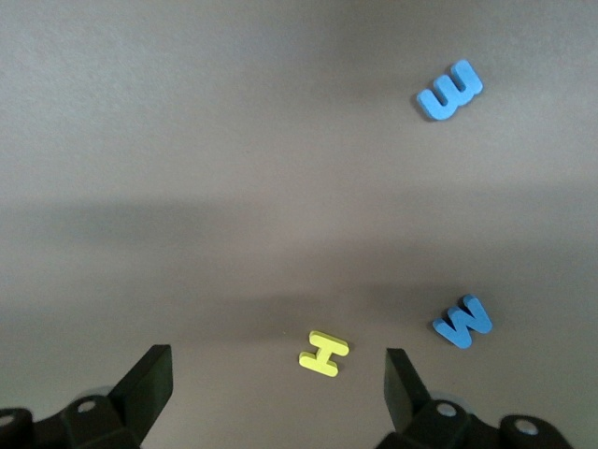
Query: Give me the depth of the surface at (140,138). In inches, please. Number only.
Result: 9.7
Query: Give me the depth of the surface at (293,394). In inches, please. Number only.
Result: 11.7
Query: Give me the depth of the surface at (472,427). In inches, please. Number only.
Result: 4.0
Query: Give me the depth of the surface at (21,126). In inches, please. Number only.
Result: 9.5
